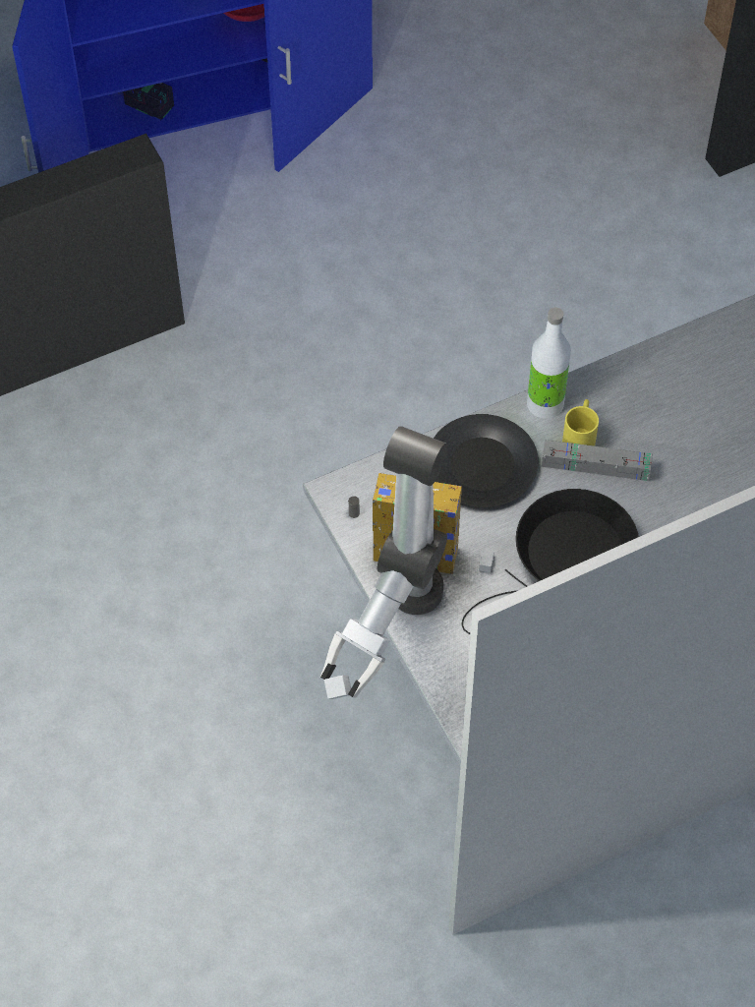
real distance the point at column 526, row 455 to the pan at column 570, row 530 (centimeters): 19
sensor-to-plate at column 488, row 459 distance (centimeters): 417
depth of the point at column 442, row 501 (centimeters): 386
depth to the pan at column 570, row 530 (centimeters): 408
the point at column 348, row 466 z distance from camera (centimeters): 417
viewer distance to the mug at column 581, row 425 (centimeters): 420
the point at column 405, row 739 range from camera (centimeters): 474
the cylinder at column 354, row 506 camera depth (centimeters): 407
